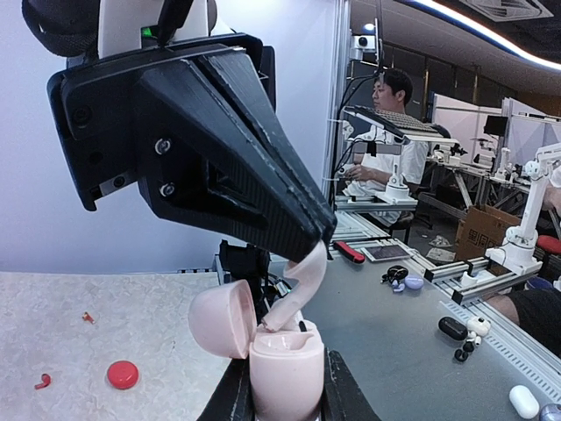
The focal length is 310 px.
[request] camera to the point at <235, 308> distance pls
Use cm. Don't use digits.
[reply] nine centimetres
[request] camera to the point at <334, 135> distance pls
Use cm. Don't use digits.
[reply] seventy-six centimetres
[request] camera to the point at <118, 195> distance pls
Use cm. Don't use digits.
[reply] sixty-eight centimetres
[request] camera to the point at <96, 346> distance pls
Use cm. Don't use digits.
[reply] forty-three centimetres
